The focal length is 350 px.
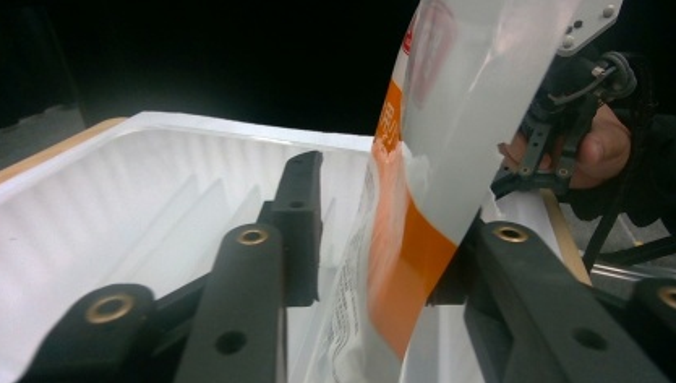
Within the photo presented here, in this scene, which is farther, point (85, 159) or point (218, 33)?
point (218, 33)

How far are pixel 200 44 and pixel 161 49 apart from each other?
0.163 m

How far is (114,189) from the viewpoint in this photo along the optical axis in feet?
0.743

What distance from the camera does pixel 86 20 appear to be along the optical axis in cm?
110.5

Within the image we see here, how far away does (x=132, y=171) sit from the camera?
236 mm

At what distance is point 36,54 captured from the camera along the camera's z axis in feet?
6.264

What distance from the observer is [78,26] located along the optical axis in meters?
1.128

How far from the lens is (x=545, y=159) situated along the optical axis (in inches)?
9.95

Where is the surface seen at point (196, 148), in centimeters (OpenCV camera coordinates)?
(-9.7, -2.9, 24.1)

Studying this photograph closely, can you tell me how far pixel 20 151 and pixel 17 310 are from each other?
1.940m

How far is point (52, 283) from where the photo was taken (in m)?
0.193

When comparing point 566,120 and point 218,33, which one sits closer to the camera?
point 566,120

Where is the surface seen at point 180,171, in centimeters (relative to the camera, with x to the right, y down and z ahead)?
(-11.2, -1.4, 25.0)

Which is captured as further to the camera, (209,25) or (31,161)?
(209,25)

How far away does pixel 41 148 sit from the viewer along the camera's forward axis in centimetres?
162.9

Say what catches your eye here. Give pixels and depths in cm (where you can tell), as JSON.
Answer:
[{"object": "container", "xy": [115, 198], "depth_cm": 22.8}, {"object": "pouch", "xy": [417, 208]}]

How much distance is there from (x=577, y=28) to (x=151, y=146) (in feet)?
0.966
